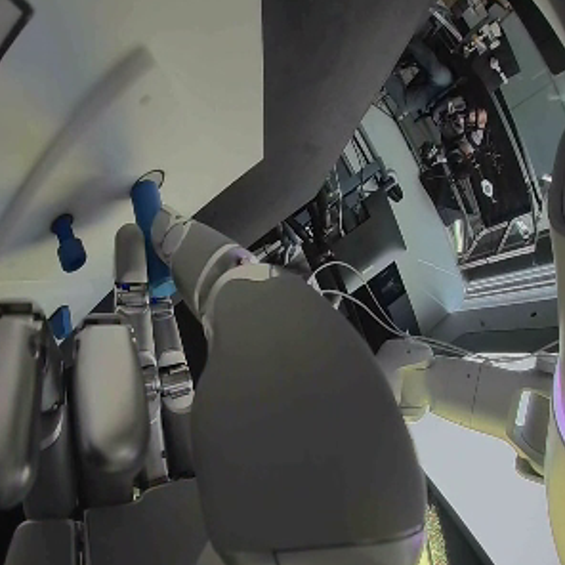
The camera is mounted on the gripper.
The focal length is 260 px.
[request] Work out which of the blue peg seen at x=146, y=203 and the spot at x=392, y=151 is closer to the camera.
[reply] blue peg seen at x=146, y=203
